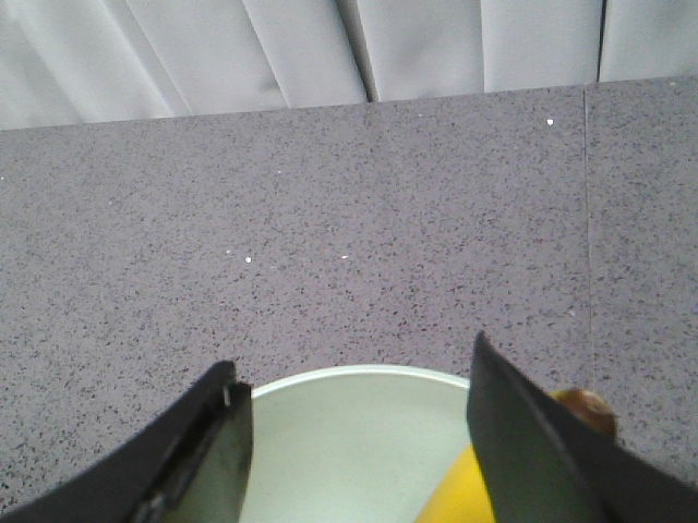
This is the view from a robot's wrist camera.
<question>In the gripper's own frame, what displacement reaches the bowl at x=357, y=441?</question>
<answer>right 0.1 cm, then down 7.1 cm, then forward 6.9 cm</answer>
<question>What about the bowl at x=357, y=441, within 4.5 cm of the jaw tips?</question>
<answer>no</answer>
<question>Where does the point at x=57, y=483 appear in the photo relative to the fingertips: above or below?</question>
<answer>below</answer>
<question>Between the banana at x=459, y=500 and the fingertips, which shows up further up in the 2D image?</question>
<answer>the fingertips</answer>
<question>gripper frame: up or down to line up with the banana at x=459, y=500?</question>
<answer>down</answer>
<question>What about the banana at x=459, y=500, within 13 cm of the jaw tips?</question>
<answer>yes</answer>
